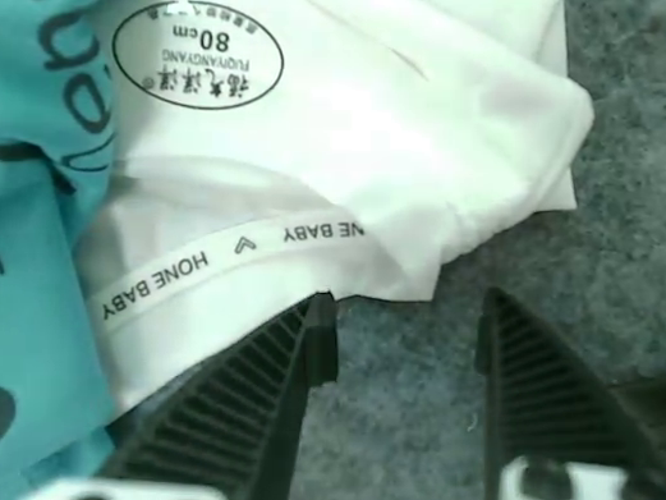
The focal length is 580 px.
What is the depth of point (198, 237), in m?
0.135
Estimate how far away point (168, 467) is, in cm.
8.2
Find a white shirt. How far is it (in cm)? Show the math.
Location: (345, 148)
Edge pixels: (111, 185), (567, 75)
Size in pixels = √((567 − 111)² + (185 − 75)²) = 469 px
Physical size ≈ 10.1 cm
Distance from the camera = focal length × physical size / size in pixels = 580 × 10.1 / 469 = 12.5 cm
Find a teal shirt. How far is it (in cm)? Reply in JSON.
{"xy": [13, 225], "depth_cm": 11.5}
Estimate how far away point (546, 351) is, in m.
0.095
